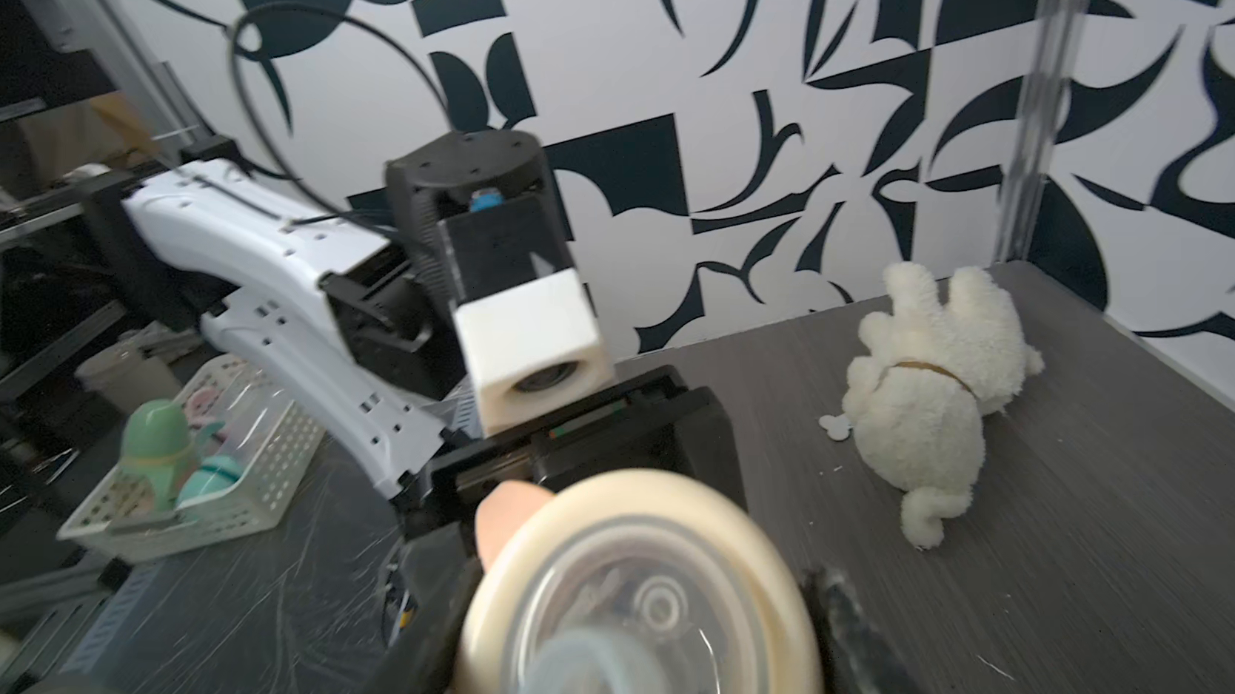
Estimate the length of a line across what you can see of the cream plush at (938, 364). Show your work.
True span ≈ 23.4 cm
Edges: (880, 475), (987, 273)
Span in pixels = sqrt((987 - 880)^2 + (475 - 273)^2) = 229 px
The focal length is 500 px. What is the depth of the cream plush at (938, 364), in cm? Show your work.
Depth = focal length * true span / span in pixels = 500 * 23.4 / 229 = 51.1 cm
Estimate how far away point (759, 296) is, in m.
0.786
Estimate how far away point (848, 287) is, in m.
0.793
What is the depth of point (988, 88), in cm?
65.1
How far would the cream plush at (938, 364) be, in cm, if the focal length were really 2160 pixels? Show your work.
Depth = focal length * true span / span in pixels = 2160 * 23.4 / 229 = 220.7 cm
